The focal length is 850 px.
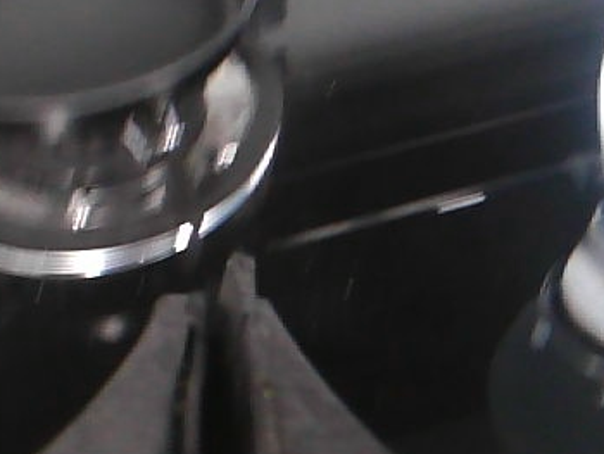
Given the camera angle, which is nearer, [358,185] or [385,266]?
[385,266]

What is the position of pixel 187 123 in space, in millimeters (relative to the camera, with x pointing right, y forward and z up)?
(-46, 339, 42)

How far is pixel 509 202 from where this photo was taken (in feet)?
1.21

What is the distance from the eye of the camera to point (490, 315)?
1.095ft

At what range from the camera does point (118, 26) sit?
0.34 m

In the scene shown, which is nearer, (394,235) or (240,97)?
(394,235)

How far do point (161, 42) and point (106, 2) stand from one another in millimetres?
41

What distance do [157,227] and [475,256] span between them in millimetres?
128

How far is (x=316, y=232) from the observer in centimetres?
35.8

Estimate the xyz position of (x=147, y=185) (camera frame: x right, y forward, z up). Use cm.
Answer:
(-6.5, 35.2, 1.7)

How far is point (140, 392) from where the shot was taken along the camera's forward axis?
0.281 feet

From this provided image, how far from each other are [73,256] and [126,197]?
0.111ft

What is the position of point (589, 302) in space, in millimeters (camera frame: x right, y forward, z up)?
(102, 320, -27)

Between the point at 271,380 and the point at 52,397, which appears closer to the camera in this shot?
the point at 271,380

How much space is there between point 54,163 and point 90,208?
2.4 cm

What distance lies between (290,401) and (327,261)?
0.26 metres

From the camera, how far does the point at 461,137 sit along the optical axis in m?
0.39

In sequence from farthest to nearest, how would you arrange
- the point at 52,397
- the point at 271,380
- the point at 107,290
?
the point at 107,290 → the point at 52,397 → the point at 271,380

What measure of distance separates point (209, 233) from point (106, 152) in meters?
0.05

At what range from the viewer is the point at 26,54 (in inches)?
13.00

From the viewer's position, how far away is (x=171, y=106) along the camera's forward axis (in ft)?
1.02

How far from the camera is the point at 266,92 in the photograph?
0.39 meters

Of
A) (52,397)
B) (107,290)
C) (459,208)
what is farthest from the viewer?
(459,208)
